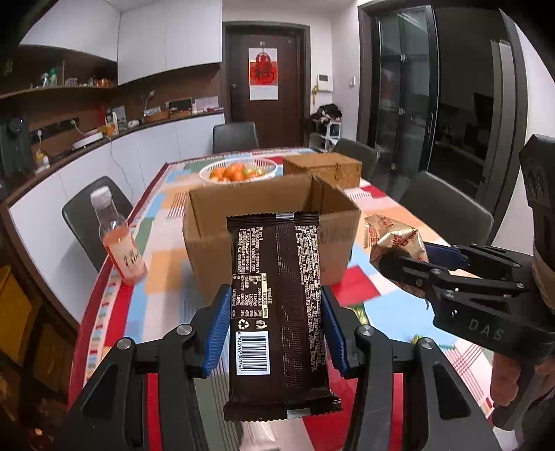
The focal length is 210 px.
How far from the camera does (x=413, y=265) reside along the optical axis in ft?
0.40

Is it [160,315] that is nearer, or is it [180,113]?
[160,315]

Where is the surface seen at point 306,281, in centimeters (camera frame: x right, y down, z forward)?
(1.7, 2.5, 11.7)

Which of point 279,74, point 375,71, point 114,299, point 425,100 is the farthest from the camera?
point 279,74

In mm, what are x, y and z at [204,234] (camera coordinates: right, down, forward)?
(-131, -3, 379)

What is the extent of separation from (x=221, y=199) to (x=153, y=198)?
0.48 meters

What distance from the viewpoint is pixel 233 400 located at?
83mm

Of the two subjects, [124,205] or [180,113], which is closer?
[124,205]

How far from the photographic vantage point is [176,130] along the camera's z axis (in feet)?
5.38

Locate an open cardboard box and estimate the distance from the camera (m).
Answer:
(254, 199), 0.372 m

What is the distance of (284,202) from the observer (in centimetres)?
39.3

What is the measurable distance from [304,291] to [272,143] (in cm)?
259.4

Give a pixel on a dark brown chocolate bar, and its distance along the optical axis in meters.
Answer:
[277, 312], 0.108 meters

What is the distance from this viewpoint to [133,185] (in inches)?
59.51

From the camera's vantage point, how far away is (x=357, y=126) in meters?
1.78

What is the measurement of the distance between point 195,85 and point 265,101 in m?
0.83

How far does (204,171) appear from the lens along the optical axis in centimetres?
67.1

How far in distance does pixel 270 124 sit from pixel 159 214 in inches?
84.31

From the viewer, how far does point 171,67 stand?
1.27 m
